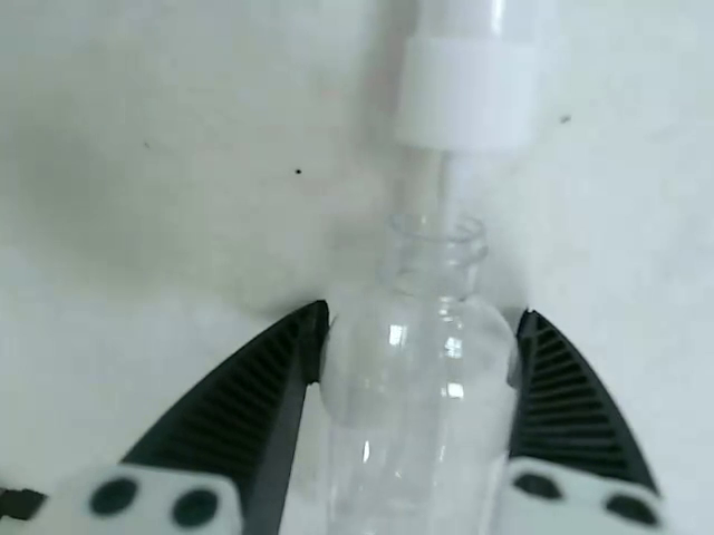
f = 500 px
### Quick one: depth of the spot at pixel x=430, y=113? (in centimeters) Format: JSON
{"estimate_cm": 10.9}

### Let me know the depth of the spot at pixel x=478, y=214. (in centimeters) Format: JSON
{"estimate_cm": 12.2}

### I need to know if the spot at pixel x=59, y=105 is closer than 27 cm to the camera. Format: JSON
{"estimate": true}

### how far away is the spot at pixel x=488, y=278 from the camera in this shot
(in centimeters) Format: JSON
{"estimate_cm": 12.9}

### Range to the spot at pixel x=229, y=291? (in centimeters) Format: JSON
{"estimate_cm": 13.3}

